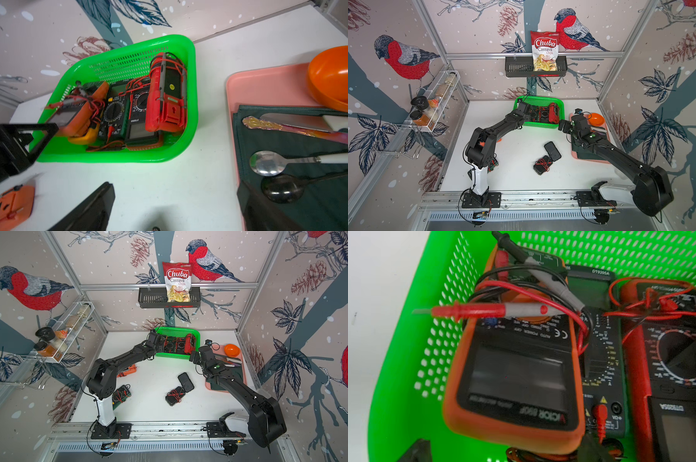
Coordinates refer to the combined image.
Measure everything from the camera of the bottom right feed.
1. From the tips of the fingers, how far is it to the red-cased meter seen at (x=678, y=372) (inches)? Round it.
~8 in.
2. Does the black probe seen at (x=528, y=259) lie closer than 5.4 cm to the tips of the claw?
No.
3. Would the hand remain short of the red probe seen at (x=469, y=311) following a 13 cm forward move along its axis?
No.
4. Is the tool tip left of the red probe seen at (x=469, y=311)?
No.
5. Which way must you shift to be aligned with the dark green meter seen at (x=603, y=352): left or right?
Right.
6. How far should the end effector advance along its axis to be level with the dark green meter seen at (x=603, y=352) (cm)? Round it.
~11 cm.
